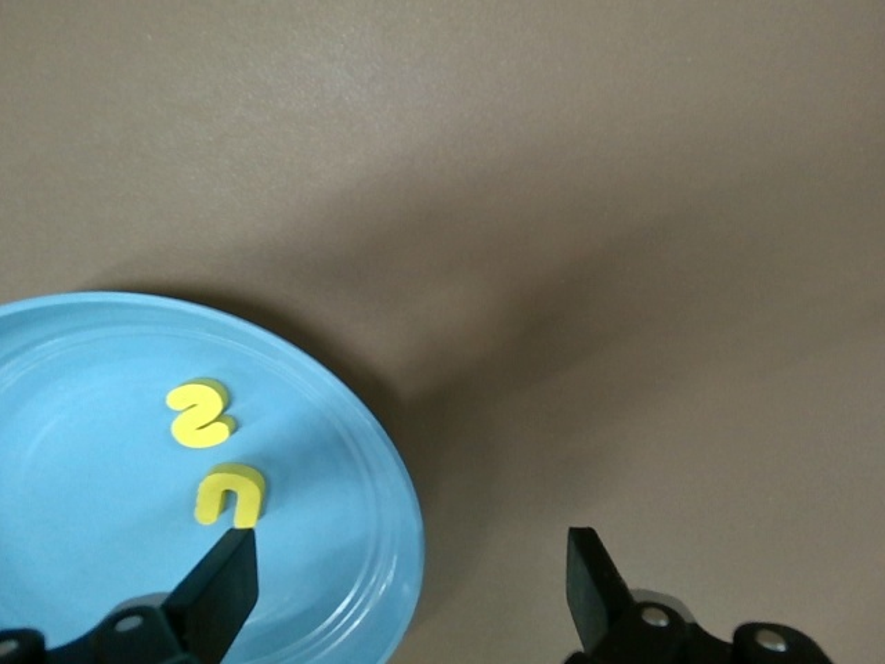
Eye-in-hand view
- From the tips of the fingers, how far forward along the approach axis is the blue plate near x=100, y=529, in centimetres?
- Approx. 4.1 centimetres.
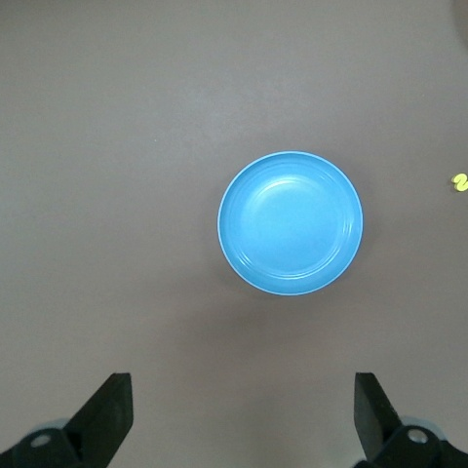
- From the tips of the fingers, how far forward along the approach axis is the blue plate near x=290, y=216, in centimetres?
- Approx. 37.2 centimetres.
